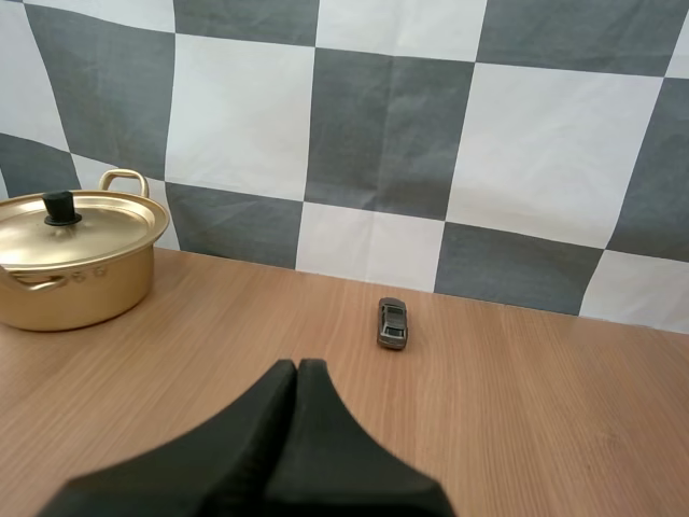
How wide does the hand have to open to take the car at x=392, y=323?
~2.5cm
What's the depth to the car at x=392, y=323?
~36.7cm
